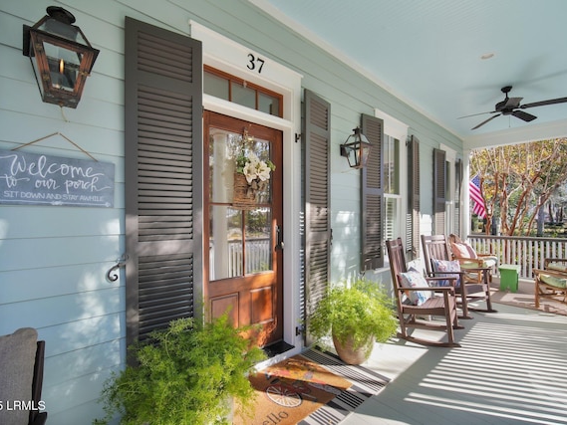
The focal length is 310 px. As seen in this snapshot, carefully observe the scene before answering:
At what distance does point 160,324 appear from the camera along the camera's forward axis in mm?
1907

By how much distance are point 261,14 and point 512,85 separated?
11.6 ft

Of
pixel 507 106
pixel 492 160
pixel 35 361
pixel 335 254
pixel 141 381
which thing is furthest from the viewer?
pixel 492 160

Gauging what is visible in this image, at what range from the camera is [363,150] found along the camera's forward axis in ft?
10.6

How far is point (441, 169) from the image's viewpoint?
19.0 ft

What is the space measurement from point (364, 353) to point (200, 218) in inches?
71.8

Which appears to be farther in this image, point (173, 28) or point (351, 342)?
point (351, 342)

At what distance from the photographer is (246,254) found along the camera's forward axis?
8.78ft

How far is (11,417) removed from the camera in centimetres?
109

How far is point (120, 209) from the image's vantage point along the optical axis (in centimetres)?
178

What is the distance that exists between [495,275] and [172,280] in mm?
6863

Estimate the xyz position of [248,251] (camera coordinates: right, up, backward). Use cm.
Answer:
(-30, -34, -270)

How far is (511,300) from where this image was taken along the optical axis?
4866mm

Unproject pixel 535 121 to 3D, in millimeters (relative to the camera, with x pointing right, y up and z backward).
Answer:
(4621, 1662, -5709)

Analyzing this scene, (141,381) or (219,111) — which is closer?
(141,381)

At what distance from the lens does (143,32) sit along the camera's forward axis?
1860mm

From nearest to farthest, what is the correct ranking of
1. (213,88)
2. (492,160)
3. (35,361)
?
(35,361) → (213,88) → (492,160)

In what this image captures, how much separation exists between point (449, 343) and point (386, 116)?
9.36ft

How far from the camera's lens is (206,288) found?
239 centimetres

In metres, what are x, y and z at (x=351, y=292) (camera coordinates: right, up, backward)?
(0.62, -0.73, -2.86)

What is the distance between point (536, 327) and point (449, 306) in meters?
1.48

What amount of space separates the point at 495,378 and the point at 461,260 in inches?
126

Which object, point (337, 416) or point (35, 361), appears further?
point (337, 416)
